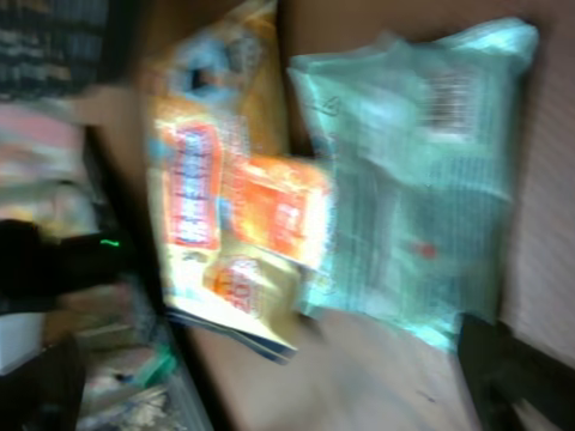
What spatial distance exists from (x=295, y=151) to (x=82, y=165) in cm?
40.3

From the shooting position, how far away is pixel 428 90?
0.159 meters

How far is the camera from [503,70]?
147mm

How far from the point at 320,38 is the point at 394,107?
0.076 metres

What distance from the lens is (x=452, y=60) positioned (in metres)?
0.155

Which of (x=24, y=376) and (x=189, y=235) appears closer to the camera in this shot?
(x=24, y=376)

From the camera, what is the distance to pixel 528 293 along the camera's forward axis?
15.6 cm

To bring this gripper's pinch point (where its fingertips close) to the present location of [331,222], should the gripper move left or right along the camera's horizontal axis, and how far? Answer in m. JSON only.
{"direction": "right", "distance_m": 0.027}

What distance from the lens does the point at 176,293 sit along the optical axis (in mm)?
294

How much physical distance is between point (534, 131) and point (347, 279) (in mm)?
94

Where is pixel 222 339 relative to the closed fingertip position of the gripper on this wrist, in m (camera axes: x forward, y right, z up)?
(0.240, -0.050, -0.073)

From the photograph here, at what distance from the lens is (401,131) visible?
16.5cm

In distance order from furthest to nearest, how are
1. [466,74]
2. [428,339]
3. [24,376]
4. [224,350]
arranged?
[224,350]
[428,339]
[466,74]
[24,376]

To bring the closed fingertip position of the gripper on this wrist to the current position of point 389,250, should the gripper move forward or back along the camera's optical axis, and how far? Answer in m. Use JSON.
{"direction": "forward", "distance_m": 0.079}

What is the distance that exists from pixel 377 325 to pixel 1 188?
999mm

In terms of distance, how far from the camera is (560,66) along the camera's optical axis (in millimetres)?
140

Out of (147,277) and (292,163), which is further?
(147,277)

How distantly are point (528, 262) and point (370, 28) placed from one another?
126 mm

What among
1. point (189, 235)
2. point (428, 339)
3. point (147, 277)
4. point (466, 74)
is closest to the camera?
point (466, 74)

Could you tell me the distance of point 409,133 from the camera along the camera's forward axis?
0.164 metres

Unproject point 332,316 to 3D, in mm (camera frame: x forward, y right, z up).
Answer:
(235, 26, -60)

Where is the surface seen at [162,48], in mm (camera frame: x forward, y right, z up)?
(349, -116, 154)

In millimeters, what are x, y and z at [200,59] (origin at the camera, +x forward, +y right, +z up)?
(247, -57, 101)

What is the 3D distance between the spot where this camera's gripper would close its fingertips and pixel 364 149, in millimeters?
110

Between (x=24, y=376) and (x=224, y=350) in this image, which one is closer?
(x=24, y=376)

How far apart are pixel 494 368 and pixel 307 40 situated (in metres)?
0.195

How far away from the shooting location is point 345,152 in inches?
6.97
